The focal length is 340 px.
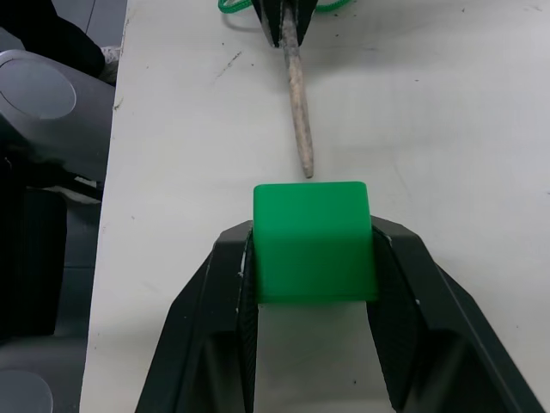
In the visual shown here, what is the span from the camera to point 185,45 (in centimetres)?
13.5

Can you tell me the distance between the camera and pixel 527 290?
9.9 cm

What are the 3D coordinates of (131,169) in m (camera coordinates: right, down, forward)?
(-0.050, -0.012, 0.116)

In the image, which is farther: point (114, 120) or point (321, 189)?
point (114, 120)

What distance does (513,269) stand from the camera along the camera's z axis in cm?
10.1

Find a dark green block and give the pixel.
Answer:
(315, 242)

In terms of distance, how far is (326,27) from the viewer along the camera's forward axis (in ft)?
0.445

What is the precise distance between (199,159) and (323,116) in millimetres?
47

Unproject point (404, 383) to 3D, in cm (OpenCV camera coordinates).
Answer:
(2.5, 3.5, 6.4)

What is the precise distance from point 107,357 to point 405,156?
0.113m

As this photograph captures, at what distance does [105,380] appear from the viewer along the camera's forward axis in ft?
0.310

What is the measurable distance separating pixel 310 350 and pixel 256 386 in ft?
0.056

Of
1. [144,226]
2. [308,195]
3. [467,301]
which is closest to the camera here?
[467,301]

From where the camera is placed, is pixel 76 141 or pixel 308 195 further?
pixel 76 141

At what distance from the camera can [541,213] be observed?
107 millimetres

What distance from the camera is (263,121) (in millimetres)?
121

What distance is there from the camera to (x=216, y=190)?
0.113m

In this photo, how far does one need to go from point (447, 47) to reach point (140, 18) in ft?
0.417
